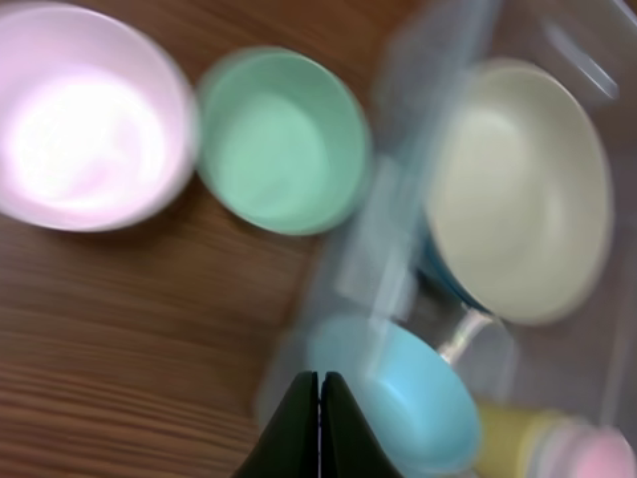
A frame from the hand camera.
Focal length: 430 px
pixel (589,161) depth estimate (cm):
37.5
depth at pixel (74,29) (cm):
23.9
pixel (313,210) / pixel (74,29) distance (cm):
18.1
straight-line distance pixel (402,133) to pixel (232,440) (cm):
27.5
